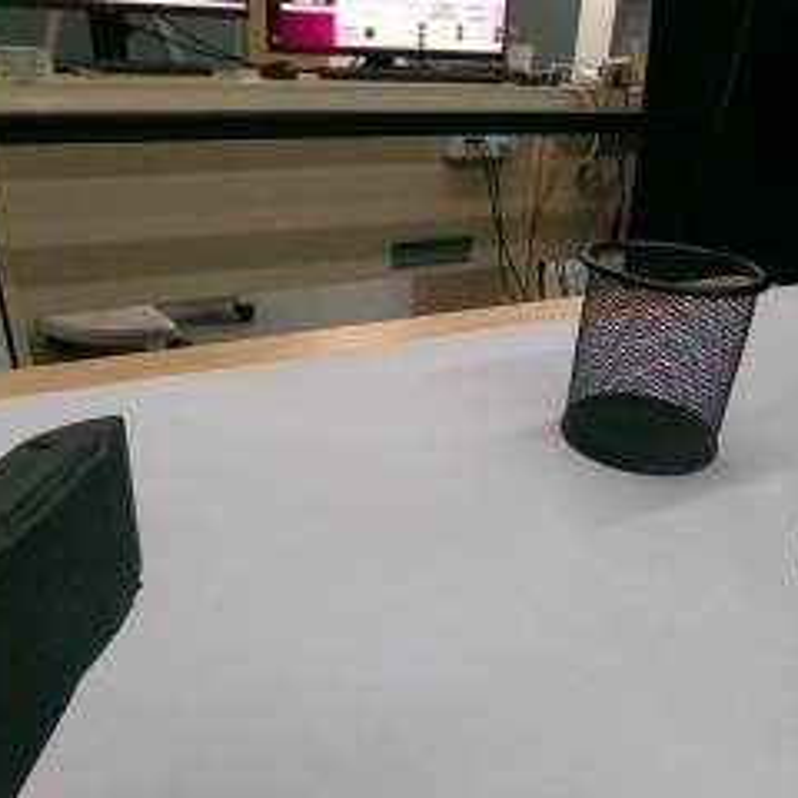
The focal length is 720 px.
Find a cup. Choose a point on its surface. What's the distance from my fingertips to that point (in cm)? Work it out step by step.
Where the fingertips would meet: at (458, 447), depth ~ 11.4 cm
Cup: at (660, 357), depth ~ 33.8 cm
Ahead = object depth - fingertip depth = 33.8 - 11.4 = 22.4 cm
Right of the fingertips ~ 11.4 cm
Down from the fingertips ~ -2.7 cm
Distance = sqrt(ahead**2 + right**2 + down**2) = sqrt(22.4**2 + 11.4**2 + (-2.7)**2) = 25.3 cm
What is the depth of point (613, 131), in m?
1.412
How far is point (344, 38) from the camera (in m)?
1.693
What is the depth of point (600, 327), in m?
0.354
